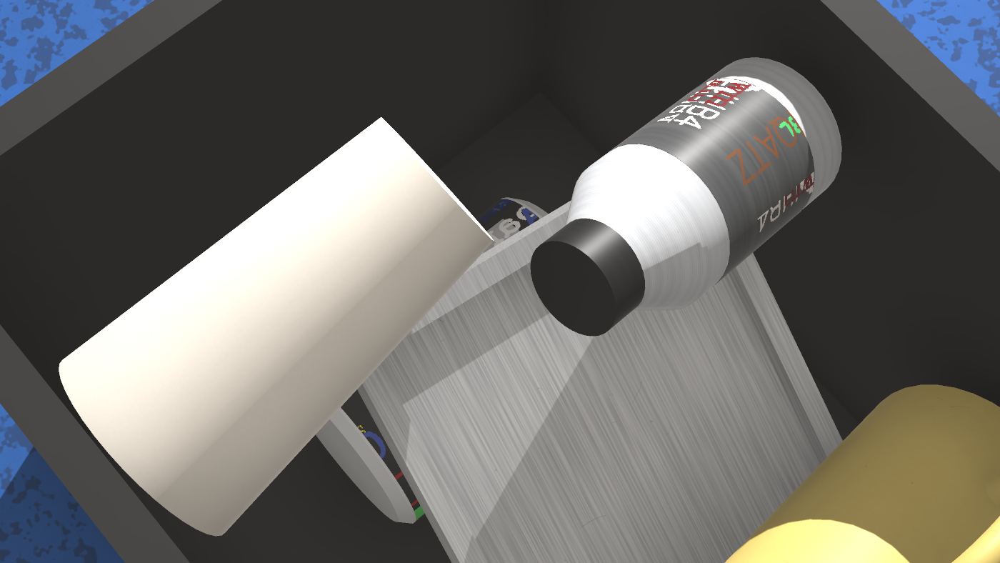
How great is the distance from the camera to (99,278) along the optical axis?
57.7cm

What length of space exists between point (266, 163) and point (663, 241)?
179 mm

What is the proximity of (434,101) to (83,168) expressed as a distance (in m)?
0.178

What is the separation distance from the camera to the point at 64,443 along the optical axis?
448mm

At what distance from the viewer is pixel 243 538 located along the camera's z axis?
660mm

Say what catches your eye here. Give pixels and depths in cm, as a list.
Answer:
- bottle (688, 196): 47.5 cm

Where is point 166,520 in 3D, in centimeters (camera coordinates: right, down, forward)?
(-12.7, 9.1, 66.2)

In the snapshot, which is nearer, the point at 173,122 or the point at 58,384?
the point at 173,122

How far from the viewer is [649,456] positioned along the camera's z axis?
0.553m

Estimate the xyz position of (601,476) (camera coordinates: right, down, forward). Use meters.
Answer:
(0.032, 0.061, 0.548)

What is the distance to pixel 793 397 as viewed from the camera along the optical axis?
0.567 m

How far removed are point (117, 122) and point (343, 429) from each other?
0.147 meters

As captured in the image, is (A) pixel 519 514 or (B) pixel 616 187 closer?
(B) pixel 616 187

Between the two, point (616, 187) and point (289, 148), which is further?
point (289, 148)

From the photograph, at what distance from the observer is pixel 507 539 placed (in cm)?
53.7

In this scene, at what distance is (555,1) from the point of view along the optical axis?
2.154 ft

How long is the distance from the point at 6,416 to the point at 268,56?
220 mm

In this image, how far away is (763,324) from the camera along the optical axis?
55.8 cm
